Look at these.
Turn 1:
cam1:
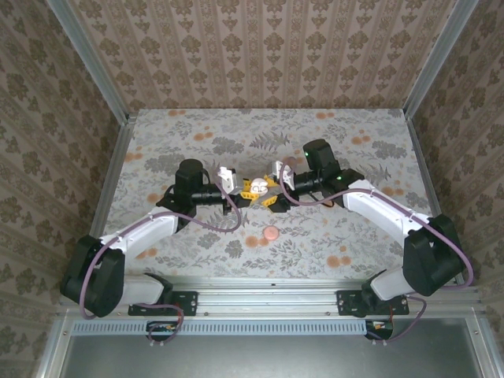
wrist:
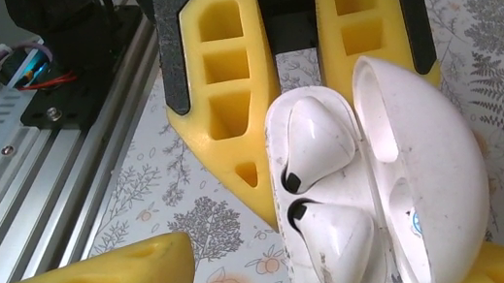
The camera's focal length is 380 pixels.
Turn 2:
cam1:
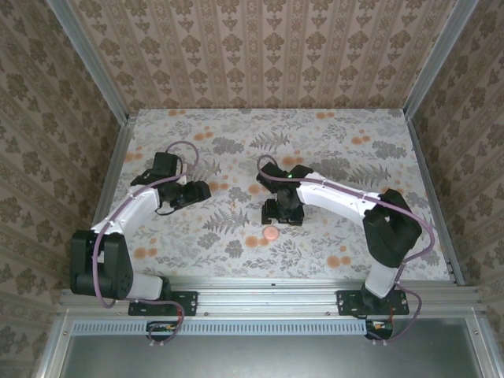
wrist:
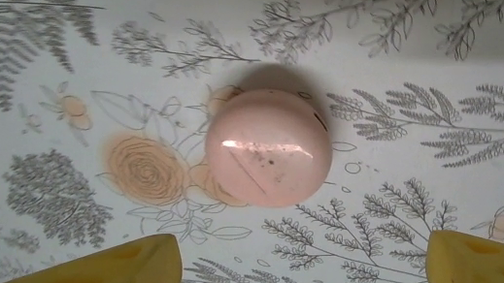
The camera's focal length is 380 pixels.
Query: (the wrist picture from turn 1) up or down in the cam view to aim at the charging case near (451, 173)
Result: up
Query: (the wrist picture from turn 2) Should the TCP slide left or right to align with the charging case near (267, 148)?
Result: left
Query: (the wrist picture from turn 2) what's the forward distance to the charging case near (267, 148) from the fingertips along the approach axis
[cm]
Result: 4.8 cm
